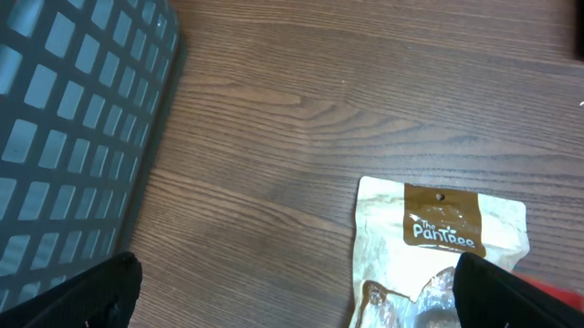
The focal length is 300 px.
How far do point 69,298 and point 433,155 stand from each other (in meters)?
0.31

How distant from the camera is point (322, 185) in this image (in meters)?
0.31

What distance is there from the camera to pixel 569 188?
27.8cm

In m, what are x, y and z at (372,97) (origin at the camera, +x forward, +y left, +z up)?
(0.323, -0.086, 0.073)

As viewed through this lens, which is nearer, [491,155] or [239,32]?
[491,155]

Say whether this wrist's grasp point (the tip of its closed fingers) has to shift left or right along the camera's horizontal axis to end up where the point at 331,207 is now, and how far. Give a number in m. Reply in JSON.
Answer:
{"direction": "right", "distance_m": 0.040}

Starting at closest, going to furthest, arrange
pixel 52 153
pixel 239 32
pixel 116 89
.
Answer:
pixel 52 153, pixel 116 89, pixel 239 32

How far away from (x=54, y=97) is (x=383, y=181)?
28.0 centimetres

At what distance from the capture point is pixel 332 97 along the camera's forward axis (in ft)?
1.08

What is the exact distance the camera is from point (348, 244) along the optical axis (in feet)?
0.98

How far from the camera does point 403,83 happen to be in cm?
32.2

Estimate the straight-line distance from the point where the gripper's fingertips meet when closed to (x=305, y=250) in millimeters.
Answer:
215

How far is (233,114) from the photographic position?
345 mm

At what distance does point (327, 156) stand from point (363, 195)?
56 millimetres

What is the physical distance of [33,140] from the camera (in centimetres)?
18.8

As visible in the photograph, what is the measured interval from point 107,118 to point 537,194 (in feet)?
1.30

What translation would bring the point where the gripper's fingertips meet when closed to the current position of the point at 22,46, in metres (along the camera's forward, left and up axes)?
(0.075, 0.157, 0.102)

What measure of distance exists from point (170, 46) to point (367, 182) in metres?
0.26

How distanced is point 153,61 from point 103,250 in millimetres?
189

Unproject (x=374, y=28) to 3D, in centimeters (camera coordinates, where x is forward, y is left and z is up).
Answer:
(33.9, -9.2, 15.7)

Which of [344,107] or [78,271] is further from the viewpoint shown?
[344,107]

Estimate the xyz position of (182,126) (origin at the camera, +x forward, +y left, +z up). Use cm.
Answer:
(35.1, 13.2, 4.6)

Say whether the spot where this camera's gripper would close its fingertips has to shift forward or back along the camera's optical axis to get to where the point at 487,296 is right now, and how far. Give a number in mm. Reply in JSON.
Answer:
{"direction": "back", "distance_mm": 20}

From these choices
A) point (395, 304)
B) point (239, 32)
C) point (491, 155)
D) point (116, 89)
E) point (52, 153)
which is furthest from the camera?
point (239, 32)

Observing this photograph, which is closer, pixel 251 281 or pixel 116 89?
pixel 116 89

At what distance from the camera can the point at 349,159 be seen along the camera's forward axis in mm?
314

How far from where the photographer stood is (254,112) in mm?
341
